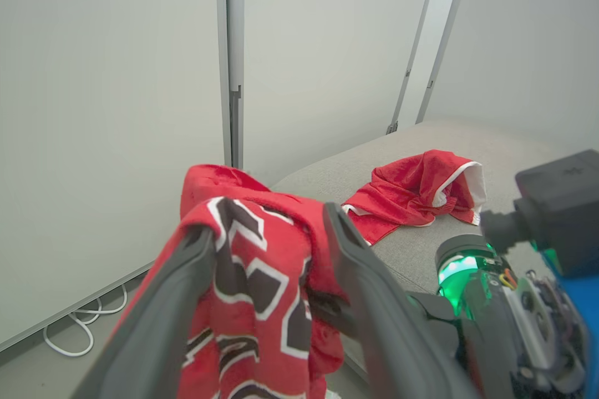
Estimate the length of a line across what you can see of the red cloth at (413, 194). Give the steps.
Actual span ≈ 12.2 cm
Edges: (406, 158), (419, 225)
Span in pixels = sqrt((419 - 406)^2 + (225 - 158)^2) = 68 px
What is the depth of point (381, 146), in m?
0.77
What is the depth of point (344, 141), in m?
1.23
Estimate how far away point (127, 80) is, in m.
0.52
